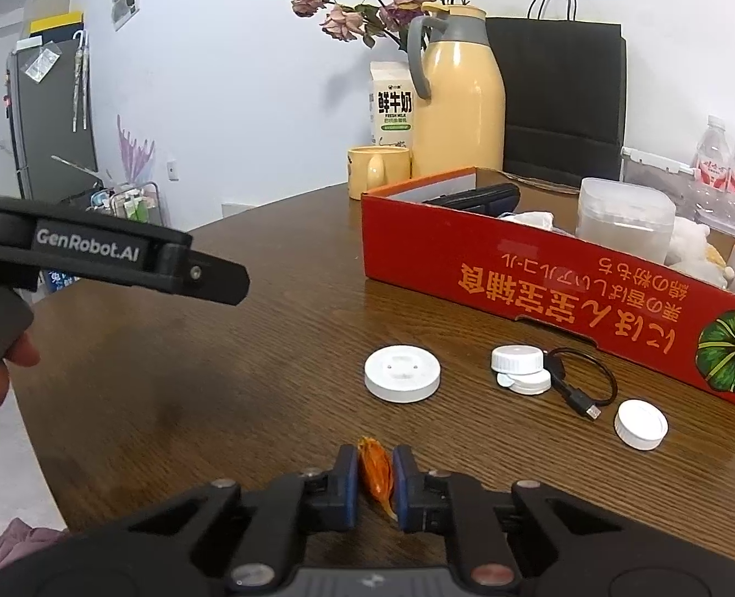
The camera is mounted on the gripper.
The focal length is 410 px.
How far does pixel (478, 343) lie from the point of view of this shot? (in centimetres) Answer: ~25 centimetres
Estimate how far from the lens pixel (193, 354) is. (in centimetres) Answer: ~25 centimetres
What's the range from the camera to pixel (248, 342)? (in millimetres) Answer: ~260 millimetres
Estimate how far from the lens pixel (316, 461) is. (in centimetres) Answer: ~17 centimetres
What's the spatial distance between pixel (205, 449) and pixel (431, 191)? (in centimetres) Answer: ~31 centimetres
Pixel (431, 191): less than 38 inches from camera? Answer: Yes
